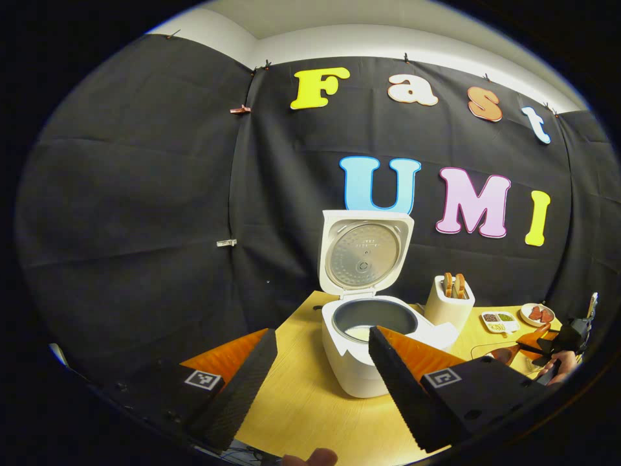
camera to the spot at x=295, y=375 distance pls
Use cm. 37.9 cm
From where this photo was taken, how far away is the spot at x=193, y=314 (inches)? 27.3 in
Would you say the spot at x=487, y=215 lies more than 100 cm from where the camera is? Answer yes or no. no
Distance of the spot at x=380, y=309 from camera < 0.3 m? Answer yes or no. no
